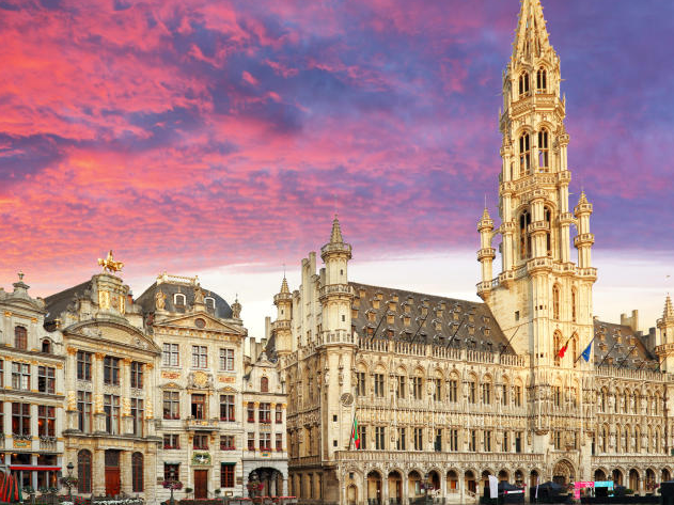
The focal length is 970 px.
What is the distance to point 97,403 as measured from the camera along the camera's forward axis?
6919 centimetres

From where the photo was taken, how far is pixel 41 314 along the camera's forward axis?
65.8m

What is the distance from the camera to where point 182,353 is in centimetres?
7615

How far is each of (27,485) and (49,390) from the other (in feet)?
22.0

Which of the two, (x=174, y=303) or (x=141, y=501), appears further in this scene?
(x=174, y=303)

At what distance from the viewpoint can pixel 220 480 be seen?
254 feet

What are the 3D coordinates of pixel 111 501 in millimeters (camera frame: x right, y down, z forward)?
(-14112, 15583, 60217)

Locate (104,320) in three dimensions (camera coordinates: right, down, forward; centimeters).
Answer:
(-1691, 497, 6974)

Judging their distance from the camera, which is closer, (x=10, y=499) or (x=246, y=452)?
(x=10, y=499)

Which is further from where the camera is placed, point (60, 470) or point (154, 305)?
point (154, 305)

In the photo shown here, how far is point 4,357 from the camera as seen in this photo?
62.3m

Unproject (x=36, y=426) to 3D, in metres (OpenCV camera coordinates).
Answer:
(-19.95, 11.58, 63.70)

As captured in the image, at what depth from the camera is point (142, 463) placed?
7209 centimetres

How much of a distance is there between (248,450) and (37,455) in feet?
67.0

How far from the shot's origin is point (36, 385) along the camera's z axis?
64430mm

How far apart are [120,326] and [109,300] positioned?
2.06 m

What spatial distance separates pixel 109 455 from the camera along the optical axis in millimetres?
69434

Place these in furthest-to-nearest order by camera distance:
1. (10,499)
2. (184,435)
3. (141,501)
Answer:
(184,435) → (141,501) → (10,499)

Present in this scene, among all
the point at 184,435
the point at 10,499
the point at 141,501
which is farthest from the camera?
the point at 184,435

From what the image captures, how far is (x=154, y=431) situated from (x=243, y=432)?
28.2 feet

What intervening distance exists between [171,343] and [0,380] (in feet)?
53.5

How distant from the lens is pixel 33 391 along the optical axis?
210ft

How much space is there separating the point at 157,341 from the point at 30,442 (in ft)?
47.8
